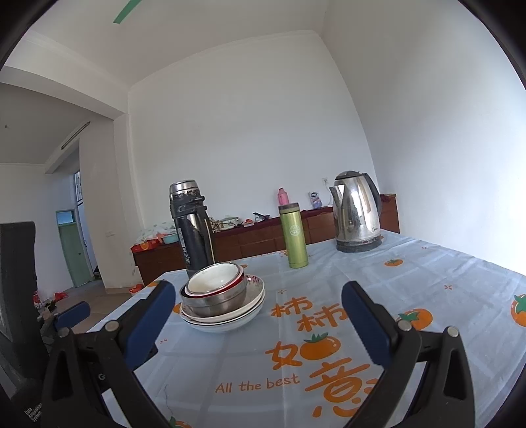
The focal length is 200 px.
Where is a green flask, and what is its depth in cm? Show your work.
Location: (293, 235)
Edge pixels: (283, 237), (304, 233)
Size in pixels = √((304 - 283)² + (237 - 233)²) = 21 px
Physical size ≈ 6.0 cm
Depth = focal length · physical size / size in pixels = 200 · 6.0 / 21 = 57.1 cm
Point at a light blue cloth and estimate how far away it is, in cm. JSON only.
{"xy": [377, 290], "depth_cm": 31.9}
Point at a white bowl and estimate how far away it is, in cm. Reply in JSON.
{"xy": [214, 279], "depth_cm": 39.2}
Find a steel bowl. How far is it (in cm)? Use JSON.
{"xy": [217, 301], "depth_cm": 29.9}
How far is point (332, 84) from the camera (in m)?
2.316
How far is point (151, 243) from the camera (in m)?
2.449
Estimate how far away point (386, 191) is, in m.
2.257
